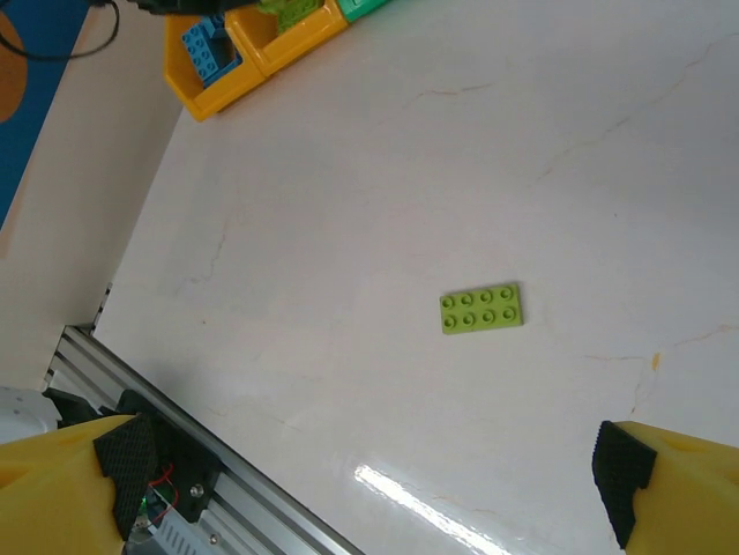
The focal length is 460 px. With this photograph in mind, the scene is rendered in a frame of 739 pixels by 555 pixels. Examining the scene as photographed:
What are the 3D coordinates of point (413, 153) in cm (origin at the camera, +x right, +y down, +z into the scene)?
(4.5, -12.0, 43.9)

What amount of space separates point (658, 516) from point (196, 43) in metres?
0.68

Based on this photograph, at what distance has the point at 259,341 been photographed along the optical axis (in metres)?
0.49

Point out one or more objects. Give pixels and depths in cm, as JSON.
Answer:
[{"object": "containers", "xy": [214, 102], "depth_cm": 57.2}]

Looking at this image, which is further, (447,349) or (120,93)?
(120,93)

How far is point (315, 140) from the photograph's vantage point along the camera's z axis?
0.51 m

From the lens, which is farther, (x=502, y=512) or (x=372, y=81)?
(x=372, y=81)

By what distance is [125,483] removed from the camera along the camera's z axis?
8.5cm

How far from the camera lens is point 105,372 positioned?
621 mm

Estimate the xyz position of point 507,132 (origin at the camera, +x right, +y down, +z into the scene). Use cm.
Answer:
(12.2, -12.6, 39.2)

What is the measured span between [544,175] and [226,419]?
396 millimetres

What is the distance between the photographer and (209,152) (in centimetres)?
61.3

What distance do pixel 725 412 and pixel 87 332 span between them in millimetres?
779

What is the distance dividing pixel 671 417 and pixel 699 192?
153mm

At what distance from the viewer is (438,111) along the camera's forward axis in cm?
43.5

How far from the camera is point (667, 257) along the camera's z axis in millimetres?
309

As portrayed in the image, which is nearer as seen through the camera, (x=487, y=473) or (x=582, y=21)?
(x=487, y=473)

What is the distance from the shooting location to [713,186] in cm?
30.5
